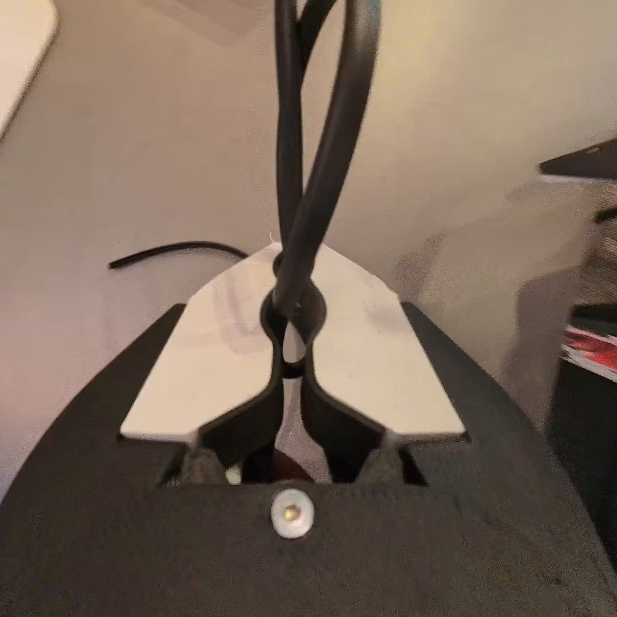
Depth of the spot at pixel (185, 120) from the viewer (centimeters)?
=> It's about 22.5 cm away.
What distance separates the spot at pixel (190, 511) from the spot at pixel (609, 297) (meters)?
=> Roughly 1.367 m.
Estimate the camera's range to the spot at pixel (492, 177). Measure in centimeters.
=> 25.6 cm.
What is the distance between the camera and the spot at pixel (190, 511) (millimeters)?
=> 52 mm or so.
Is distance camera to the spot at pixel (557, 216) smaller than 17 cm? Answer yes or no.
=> No
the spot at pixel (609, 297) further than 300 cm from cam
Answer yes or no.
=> No
